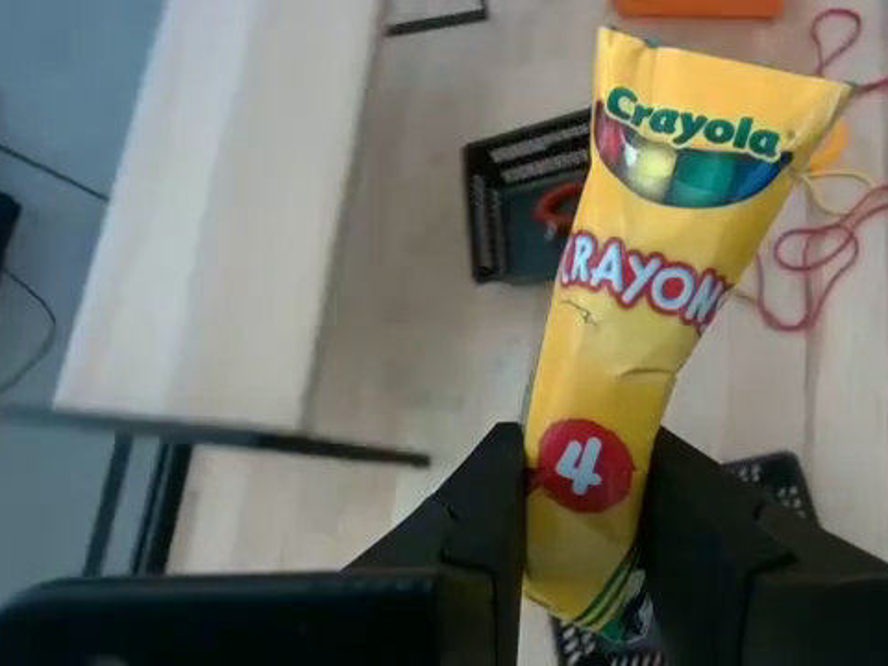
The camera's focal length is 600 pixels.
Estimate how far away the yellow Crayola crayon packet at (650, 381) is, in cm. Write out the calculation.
Actual size ≈ 8.7 cm
Endpoints: (593, 629), (725, 60)
Size in pixels = √((725 - 593)² + (629 - 60)²) = 584 px
Depth = focal length × actual size / size in pixels = 600 × 8.7 / 584 = 8.9 cm
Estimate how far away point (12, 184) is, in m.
2.05
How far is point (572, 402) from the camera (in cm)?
8.8
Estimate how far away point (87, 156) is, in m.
1.94
